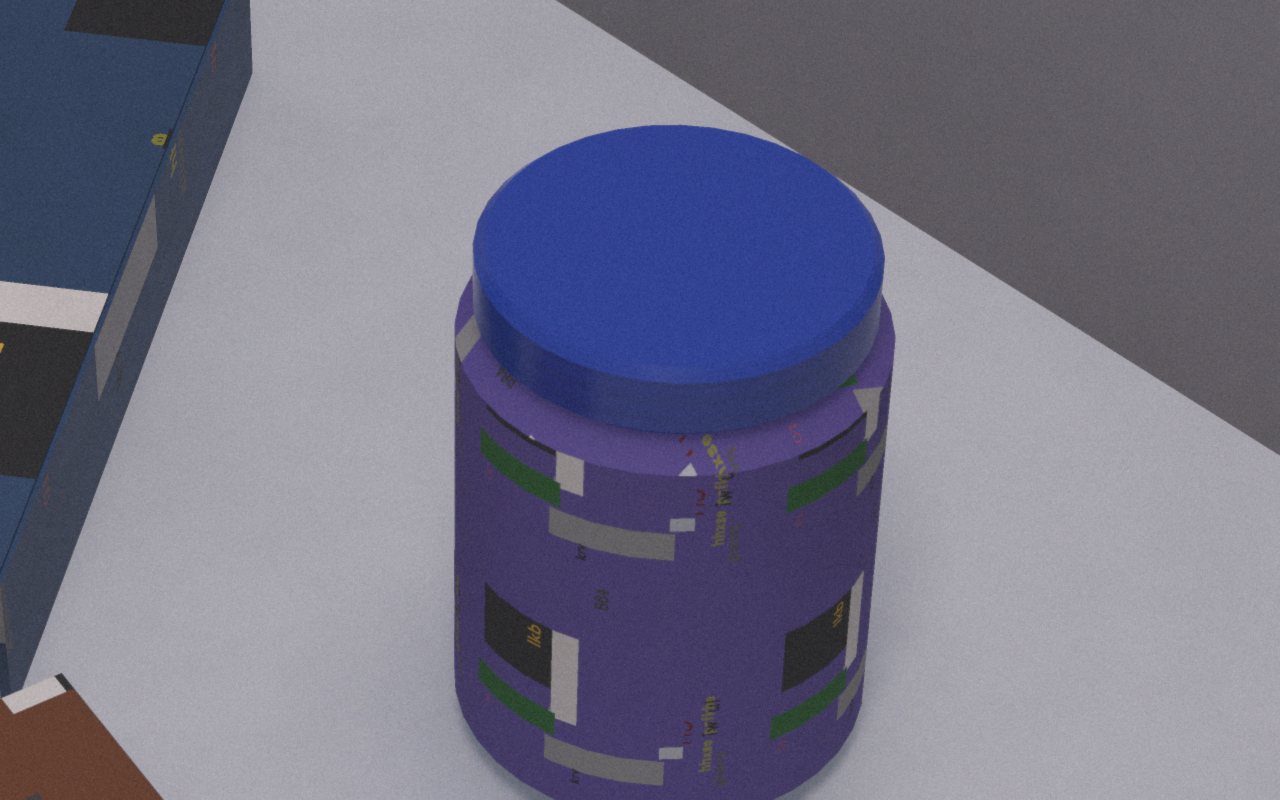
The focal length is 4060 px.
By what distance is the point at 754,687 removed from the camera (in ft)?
2.397

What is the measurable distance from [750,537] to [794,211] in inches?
2.32

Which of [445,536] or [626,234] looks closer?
[626,234]

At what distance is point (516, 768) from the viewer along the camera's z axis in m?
0.754

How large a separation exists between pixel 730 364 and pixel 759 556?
4.2 cm

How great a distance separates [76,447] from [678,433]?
15.9 cm

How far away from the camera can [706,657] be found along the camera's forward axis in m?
0.722

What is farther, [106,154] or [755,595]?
[106,154]

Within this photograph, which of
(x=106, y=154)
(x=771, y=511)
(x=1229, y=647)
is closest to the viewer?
(x=771, y=511)

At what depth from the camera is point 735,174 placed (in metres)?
0.725

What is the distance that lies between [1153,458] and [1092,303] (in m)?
0.297

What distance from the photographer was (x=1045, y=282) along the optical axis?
45.05 inches

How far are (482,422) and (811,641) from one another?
0.074 metres

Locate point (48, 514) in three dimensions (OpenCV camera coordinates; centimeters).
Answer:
(-11.4, 2.2, 78.3)

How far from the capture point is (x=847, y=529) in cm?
72.3

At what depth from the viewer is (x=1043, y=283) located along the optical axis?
114.5 cm

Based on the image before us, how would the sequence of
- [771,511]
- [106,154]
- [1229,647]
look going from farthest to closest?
[106,154], [1229,647], [771,511]

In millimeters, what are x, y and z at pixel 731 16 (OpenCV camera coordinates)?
(27, -113, 1195)

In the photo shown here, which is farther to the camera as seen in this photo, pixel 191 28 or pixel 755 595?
pixel 191 28

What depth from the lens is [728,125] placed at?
0.922 meters

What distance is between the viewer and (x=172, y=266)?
2.852 ft

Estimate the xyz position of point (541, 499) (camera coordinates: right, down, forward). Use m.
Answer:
(-0.017, 0.017, 0.707)
